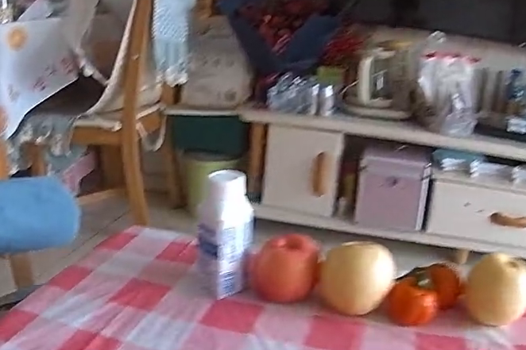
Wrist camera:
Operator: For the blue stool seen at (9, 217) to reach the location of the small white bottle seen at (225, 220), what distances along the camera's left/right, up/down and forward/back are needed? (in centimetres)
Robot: right by 42.9, down by 1.4, back by 27.6
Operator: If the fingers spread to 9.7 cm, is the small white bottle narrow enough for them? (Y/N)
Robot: Y
